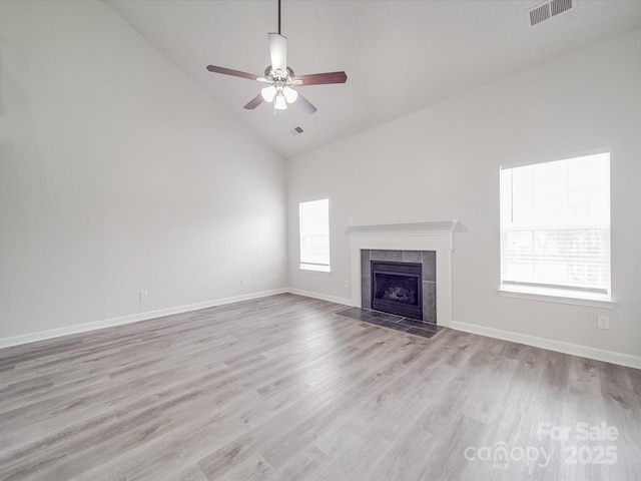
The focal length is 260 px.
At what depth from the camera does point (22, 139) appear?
3.38m

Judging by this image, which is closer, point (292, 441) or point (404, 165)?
point (292, 441)

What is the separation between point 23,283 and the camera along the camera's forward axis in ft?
11.1

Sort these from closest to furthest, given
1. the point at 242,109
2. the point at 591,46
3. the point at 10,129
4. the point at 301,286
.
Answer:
1. the point at 591,46
2. the point at 10,129
3. the point at 242,109
4. the point at 301,286

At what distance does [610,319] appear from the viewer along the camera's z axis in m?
2.62

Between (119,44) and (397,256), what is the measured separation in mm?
5451

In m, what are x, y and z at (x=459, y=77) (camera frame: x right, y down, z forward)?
(1.76, -2.06, 3.35)

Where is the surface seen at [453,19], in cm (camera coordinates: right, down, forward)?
(139, -231, 276)

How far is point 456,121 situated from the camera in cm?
362

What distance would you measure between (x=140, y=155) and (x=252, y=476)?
462 centimetres

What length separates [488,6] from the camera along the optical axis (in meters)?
2.57

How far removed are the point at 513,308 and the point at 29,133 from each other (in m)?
6.48

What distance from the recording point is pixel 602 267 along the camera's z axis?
273 cm

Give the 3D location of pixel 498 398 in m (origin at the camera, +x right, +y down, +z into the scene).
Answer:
(1.41, 1.25, 2.09)

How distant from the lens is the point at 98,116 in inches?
153

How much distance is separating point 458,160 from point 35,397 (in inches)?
201

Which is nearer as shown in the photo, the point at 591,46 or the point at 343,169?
the point at 591,46

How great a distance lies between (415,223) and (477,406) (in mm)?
2477

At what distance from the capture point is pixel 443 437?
1.70 m

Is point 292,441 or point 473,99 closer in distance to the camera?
point 292,441

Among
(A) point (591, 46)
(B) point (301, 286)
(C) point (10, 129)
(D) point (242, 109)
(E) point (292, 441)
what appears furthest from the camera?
(B) point (301, 286)

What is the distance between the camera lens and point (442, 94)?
3643 mm

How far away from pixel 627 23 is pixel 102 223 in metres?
6.49
